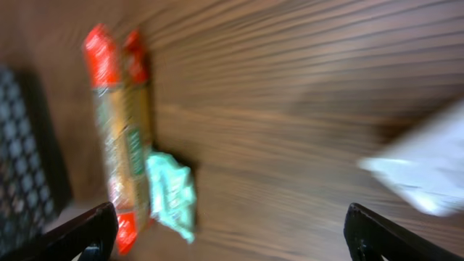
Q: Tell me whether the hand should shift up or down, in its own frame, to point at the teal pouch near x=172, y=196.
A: down
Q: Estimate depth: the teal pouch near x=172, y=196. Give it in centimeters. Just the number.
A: 31.8
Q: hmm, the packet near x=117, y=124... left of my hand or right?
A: left
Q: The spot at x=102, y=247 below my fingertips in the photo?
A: Yes.
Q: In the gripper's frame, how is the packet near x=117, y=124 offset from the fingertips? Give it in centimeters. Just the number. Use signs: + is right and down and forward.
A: (-14.7, 4.9, 20.6)
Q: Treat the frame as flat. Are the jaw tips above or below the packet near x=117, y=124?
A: Below.
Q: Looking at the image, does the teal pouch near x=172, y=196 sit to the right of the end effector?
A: No.
